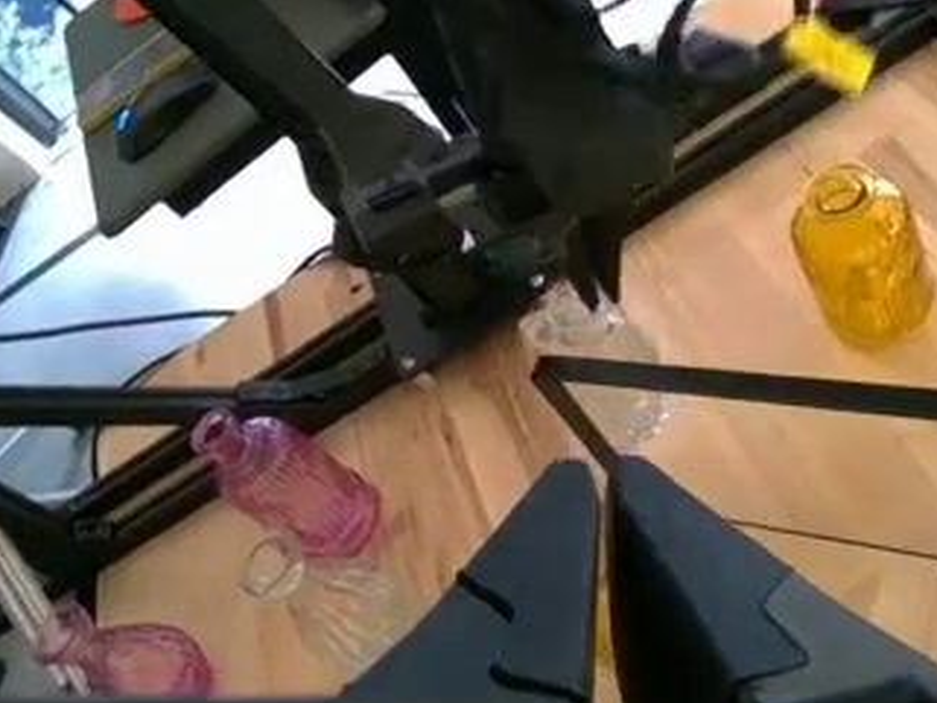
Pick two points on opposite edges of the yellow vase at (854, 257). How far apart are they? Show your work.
Real size: about 5.7 cm
Edge pixels: (807, 273), (921, 235)
Size in pixels = sqrt((921 - 807)^2 + (273 - 235)^2) = 120 px
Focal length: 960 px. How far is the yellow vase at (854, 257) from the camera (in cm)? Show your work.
Depth = focal length * real size / size in pixels = 960 * 5.7 / 120 = 45.6 cm
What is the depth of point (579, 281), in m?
0.435
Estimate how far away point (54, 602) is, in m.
0.718
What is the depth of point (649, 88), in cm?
34.8
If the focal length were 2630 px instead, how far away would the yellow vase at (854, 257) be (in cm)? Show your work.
Depth = focal length * real size / size in pixels = 2630 * 5.7 / 120 = 124.9 cm
